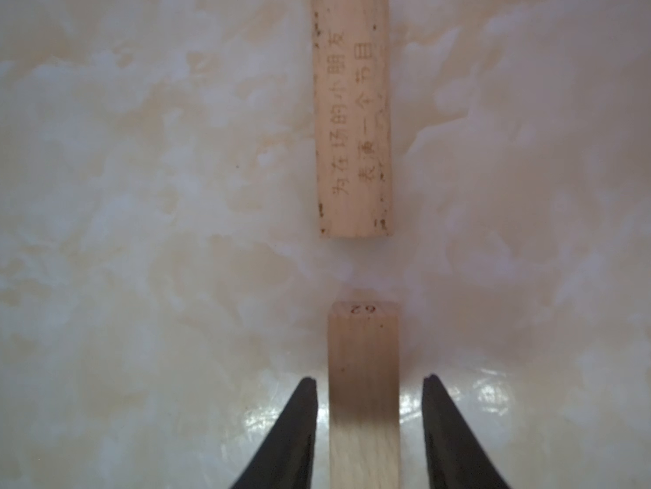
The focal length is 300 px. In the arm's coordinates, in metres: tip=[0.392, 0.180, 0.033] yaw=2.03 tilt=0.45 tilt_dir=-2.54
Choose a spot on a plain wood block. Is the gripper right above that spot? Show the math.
Plain wood block: pixel (364, 341)
Where the gripper would land: (366, 391)
Gap right in the image ≈ -0.001 m
Gap up in the image ≈ 0.015 m
Image right, in the arm's axes = (cos(yaw), sin(yaw)) = (cos(2.03), sin(2.03)) = (-0.443, 0.896)
Image up, in the arm's axes = (-sin(yaw), cos(yaw)) = (-0.896, -0.443)
Move = gap right · image right + gap up · image up = -0.001 · (-0.443, 0.896) + 0.015 · (-0.896, -0.443) = (-0.013, -0.008) m
Goal = tip + move = (0.392, 0.180) + (-0.013, -0.008) = (0.379, 0.172) m
Distance to move = √((-0.013)² + (-0.008)²) = 0.015 m
Lined up (within 0.02 m)? 0.015 < 0.02, so yes
